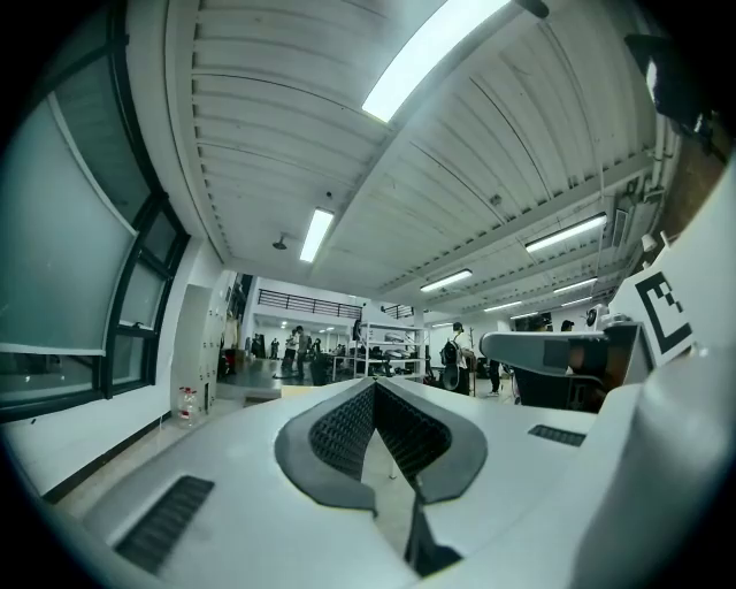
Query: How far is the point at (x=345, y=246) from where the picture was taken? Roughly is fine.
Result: Approx. 2.8 m
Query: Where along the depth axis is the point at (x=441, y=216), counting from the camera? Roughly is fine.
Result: Approx. 2.0 m
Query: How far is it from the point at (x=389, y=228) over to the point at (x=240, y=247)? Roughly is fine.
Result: Approx. 2.7 m
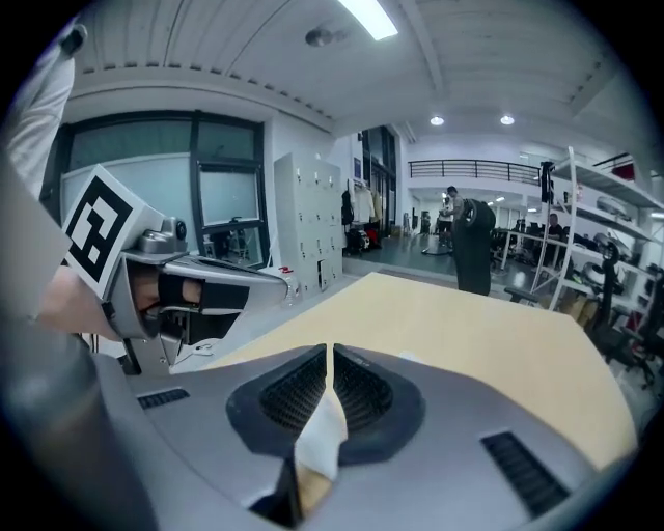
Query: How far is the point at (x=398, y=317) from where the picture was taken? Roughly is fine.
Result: Approx. 0.4 m
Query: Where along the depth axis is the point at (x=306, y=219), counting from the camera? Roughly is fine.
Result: Approx. 1.8 m
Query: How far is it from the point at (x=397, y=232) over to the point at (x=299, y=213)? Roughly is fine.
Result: Approx. 4.9 m
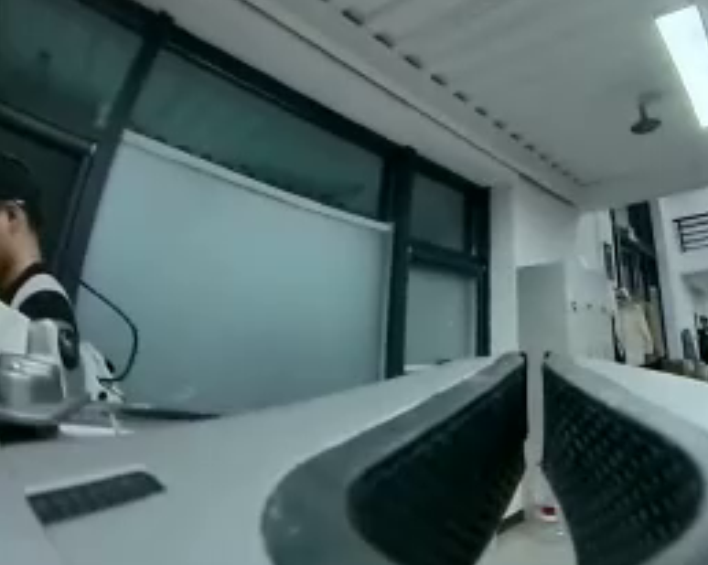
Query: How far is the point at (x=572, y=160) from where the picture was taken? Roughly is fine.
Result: Approx. 3.1 m
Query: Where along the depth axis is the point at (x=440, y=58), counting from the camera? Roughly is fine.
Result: Approx. 2.1 m
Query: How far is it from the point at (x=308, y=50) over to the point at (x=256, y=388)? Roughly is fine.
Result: Approx. 1.7 m
